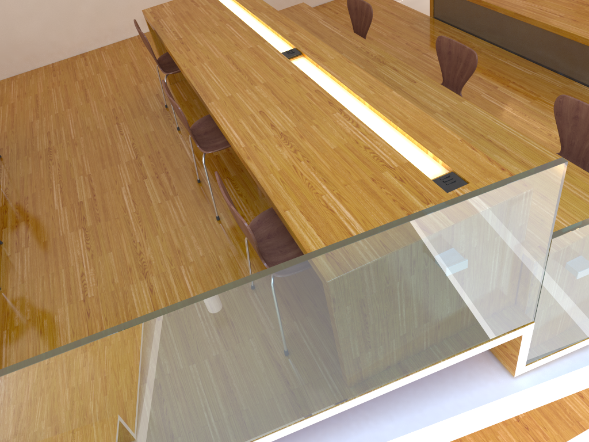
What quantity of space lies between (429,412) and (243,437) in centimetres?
83

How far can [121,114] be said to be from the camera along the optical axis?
13.1 ft

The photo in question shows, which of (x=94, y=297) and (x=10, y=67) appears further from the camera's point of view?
(x=10, y=67)

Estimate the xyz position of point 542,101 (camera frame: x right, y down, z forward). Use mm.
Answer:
(1766, -851, 3638)

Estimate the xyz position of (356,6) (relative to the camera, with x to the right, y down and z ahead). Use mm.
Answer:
(475, -1648, 3923)

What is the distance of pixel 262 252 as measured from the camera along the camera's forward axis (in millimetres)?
1977

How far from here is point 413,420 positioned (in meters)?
2.12

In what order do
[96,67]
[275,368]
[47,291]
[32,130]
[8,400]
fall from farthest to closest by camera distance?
[96,67] → [32,130] → [47,291] → [275,368] → [8,400]

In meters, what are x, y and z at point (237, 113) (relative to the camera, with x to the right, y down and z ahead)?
(-0.27, -0.51, 2.40)

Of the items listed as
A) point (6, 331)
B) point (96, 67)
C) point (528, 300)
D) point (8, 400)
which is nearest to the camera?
point (8, 400)

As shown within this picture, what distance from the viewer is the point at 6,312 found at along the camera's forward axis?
2.55m

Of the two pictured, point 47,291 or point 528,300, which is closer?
point 528,300

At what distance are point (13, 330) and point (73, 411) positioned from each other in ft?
4.12

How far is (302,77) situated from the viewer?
100 inches

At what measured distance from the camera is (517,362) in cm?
214

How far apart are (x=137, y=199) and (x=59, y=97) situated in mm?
1983

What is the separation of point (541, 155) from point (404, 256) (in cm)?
116

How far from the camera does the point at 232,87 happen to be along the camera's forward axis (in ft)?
8.55

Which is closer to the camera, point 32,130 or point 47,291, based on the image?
point 47,291

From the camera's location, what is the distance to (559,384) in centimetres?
228

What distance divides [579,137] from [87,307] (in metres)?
2.50

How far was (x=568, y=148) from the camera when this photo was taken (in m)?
2.49

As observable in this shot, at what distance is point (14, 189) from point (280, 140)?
222 centimetres
